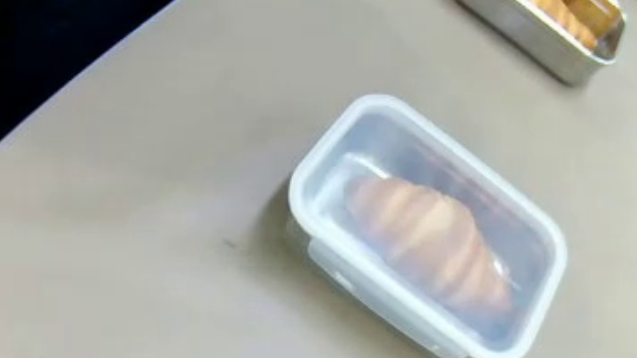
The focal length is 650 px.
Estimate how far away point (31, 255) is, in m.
0.395
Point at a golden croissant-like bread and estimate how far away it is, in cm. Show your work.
Position in the image: (421, 230)
Edge pixels: (351, 183), (508, 292)
Size in the image = √((508 − 351)² + (292 − 183)²) = 191 px
Physical size ≈ 13.8 cm
Distance = focal length × physical size / size in the image = 650 × 13.8 / 191 = 47.0 cm
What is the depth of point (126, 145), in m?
0.442
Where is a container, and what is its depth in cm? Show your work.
Position in the image: (382, 140)
Edge pixels: (314, 148), (540, 324)
Size in the image = √((540 − 314)² + (324 − 148)²) = 286 px
Physical size ≈ 19.1 cm
Distance = focal length × physical size / size in the image = 650 × 19.1 / 286 = 43.4 cm
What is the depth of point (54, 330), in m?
0.383
